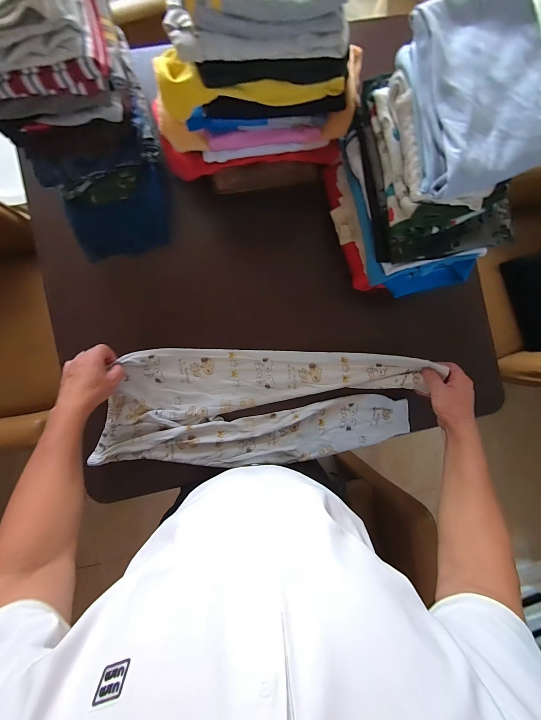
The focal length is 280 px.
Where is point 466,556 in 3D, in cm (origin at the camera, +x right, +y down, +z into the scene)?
(26.8, 26.9, 38.6)

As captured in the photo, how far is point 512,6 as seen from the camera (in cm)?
34.4

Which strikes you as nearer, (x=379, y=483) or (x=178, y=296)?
(x=178, y=296)

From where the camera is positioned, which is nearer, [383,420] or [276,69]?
[276,69]

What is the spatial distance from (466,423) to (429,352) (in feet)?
1.106

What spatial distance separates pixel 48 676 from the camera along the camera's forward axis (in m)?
0.192

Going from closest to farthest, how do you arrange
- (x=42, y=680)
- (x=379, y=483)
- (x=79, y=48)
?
(x=42, y=680) < (x=79, y=48) < (x=379, y=483)

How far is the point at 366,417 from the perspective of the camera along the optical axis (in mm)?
653

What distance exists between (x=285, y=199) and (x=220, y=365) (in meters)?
0.539

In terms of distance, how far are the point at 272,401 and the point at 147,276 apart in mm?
446

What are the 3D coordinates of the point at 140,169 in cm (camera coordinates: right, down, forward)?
(-27.2, -39.8, 59.1)

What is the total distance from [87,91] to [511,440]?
2.436 metres

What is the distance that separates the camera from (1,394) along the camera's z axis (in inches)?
39.24

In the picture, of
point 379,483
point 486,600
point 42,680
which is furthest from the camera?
point 379,483

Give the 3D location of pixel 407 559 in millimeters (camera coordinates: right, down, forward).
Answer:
(426, 624, 881)

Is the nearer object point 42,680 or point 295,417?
point 42,680

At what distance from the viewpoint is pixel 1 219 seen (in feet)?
2.756

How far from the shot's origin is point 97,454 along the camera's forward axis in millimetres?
605

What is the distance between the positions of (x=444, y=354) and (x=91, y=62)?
2.940 feet

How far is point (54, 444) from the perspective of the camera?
43.1 centimetres

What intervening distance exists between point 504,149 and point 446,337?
0.474 m

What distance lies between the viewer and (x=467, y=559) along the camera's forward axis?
38.2 centimetres

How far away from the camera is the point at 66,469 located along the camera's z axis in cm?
42.2
